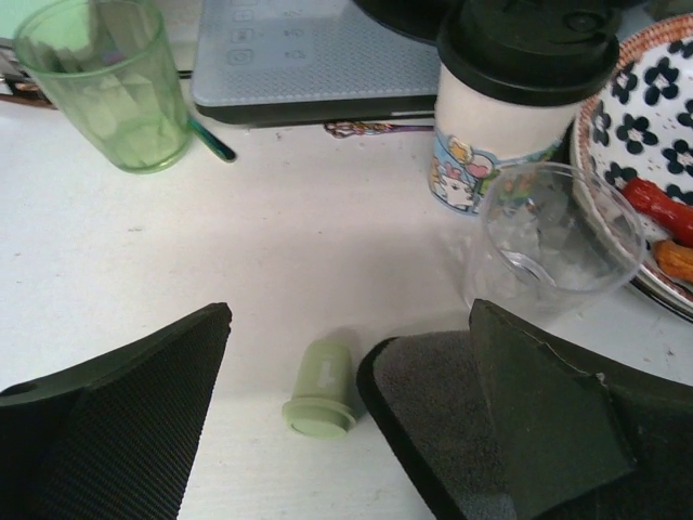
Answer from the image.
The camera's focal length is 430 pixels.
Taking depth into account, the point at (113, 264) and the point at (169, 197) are 0.06 m apart.
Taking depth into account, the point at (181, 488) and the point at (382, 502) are 0.12 m apart.
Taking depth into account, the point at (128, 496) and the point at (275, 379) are 0.15 m apart.
